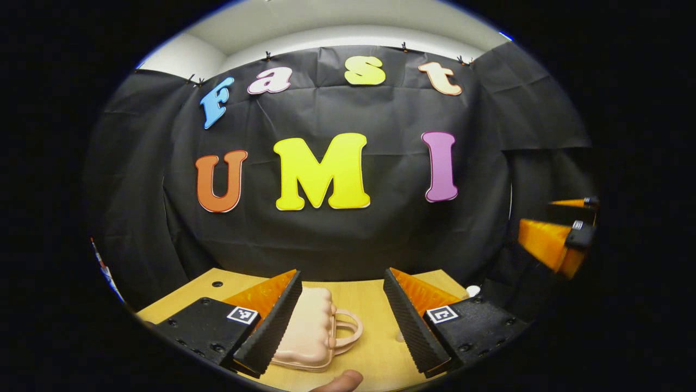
Prompt: Which of these is closer to the viewer: the point at (220, 283) or the point at (225, 255)?
Response: point at (220, 283)

Prompt: Am I right that the point at (220, 142) is closer to the camera than the point at (216, 288), or not?
Response: no

Prompt: What's the camera's distance to the point at (313, 93) in centimetres? Number only.
Response: 59.6

Prompt: How far into the scene is the point at (295, 171), counting from the camera in centimetres? Number only.
Response: 60.3

Prompt: how far between the point at (295, 171) and the point at (326, 118)
Answer in centimetres. Number only.
Response: 26.5

Prompt: What distance separates the point at (326, 118) from the camera in centimetres? Number only.
Response: 60.0

Prompt: How much distance lies between the point at (225, 255) and the point at (313, 93), point to point in centimetres? Number only.
Response: 90.6

